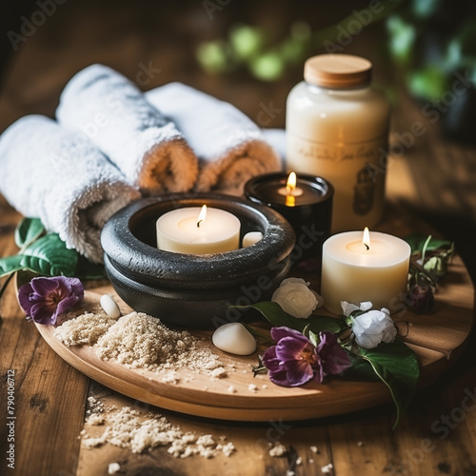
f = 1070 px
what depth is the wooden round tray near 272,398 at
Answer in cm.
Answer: 75.0
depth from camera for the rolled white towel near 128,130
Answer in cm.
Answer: 95.9
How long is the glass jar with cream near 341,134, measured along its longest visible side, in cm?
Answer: 15.9
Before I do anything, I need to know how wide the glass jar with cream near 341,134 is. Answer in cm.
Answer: 9.3
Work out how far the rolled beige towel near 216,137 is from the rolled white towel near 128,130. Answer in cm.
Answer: 8.4
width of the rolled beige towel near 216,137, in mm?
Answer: 82
